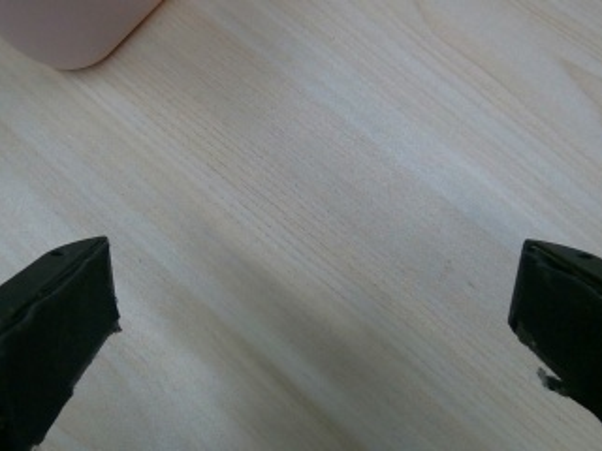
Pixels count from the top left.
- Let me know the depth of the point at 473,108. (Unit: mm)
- Depth: 149 millimeters.
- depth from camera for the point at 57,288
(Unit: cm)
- About 6.6 centimeters from the camera.
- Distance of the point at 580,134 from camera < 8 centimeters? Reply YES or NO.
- NO
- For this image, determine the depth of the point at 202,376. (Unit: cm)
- It's about 13.0 centimeters away.
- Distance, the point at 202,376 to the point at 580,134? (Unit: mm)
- The distance is about 154 millimeters.
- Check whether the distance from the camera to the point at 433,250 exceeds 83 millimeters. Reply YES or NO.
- YES
